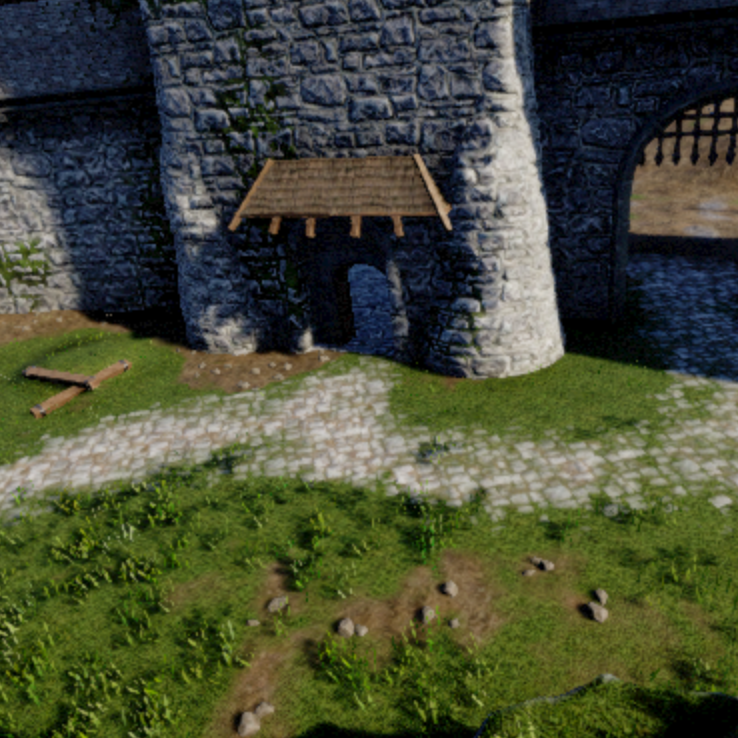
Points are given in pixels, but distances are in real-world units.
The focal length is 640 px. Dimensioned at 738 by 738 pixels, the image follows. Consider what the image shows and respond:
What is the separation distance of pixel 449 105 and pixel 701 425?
9374 mm

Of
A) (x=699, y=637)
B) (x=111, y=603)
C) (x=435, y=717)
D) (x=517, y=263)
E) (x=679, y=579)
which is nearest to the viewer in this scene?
(x=435, y=717)

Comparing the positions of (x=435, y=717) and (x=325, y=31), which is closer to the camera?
(x=435, y=717)

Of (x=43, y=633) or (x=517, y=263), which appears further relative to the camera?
(x=517, y=263)

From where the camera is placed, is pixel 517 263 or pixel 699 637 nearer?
pixel 699 637

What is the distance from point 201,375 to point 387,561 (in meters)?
9.60

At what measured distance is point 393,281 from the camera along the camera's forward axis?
57.2 ft

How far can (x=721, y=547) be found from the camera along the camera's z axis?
1118cm

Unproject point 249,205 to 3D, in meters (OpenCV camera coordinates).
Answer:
(-3.25, -4.52, 17.25)

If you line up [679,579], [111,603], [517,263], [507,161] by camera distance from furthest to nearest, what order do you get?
[517,263], [507,161], [111,603], [679,579]

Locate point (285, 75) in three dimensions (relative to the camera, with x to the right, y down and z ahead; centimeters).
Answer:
(-214, -755, 1588)

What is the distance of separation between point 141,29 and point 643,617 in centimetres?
1950

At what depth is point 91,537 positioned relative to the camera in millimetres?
12968

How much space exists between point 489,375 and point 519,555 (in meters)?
6.28

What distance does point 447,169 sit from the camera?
15569 mm

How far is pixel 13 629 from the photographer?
11384 millimetres

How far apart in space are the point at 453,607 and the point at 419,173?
9.96m

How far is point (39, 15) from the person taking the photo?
18.5 metres

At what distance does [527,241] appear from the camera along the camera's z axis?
618 inches

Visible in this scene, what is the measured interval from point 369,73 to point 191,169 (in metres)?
6.15

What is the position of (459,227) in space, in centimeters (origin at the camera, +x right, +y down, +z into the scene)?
(229, -363, 1586)

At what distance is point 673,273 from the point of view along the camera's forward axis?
2222cm

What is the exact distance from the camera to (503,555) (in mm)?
11623
